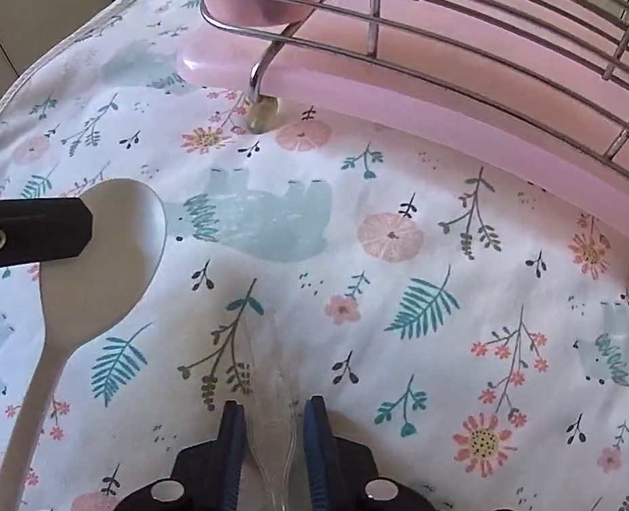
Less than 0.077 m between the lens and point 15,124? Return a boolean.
False
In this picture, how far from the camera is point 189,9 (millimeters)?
227
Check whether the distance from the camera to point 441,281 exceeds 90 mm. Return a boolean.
True
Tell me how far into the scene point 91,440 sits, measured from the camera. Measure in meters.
0.114
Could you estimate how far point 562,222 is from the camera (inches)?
6.1
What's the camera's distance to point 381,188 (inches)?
6.2
